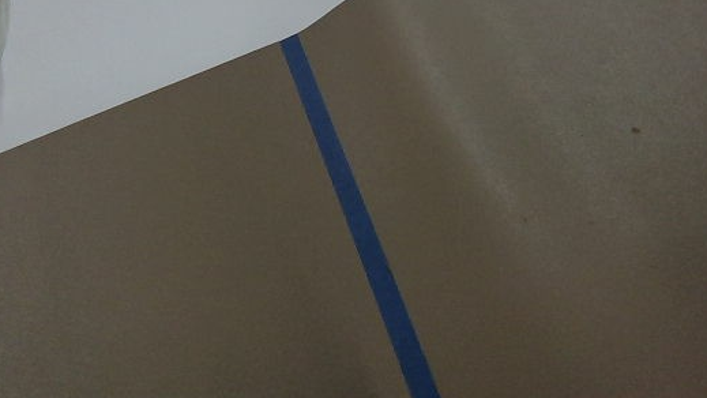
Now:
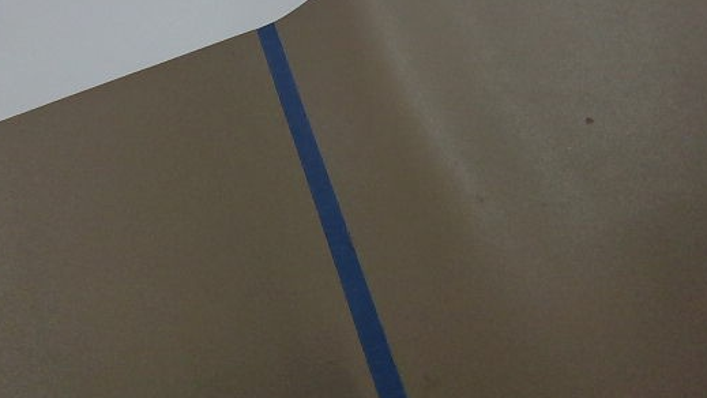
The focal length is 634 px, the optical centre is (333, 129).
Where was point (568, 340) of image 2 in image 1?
[624, 368]
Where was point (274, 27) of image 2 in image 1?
[297, 39]
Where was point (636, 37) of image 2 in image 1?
[682, 39]
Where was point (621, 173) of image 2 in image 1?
[673, 187]
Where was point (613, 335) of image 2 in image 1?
[672, 362]
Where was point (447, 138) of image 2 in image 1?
[485, 152]
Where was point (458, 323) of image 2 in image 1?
[505, 351]
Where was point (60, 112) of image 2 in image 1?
[81, 134]
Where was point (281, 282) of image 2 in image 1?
[316, 310]
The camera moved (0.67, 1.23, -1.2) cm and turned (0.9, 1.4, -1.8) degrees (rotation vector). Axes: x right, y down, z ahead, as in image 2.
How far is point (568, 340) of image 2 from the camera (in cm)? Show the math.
Match in image 1: (624, 368)
Lens distortion: small
With the camera's turn undone = (624, 368) rotated by (-0.9, -1.4, 1.8) degrees = (599, 386)
Shift in y = 386 - 340 = 46 px
Pixels from centre = 386 - 129 = 257 px
Depth = (focal length · move down - pixels from centre · move ahead) / shift = (634 · 1.23 - 257 · (-1.2)) / 46 = (779.82 - (-308.4)) / 46 = 1088.22 / 46 = 23.7 cm
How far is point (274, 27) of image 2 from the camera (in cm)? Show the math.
Match in image 1: (297, 39)
Lens distortion: small
With the camera's turn undone = (297, 39) rotated by (-0.9, -1.4, 1.8) degrees = (284, 48)
Shift in y = 48 - 27 = 21 px
Pixels from centre = 48 - 129 = -81 px
Depth = (focal length · move down - pixels from centre · move ahead) / shift = (634 · 1.23 - (-81) · (-1.2)) / 21 = (779.82 - 97.2) / 21 = 682.62 / 21 = 32.5 cm
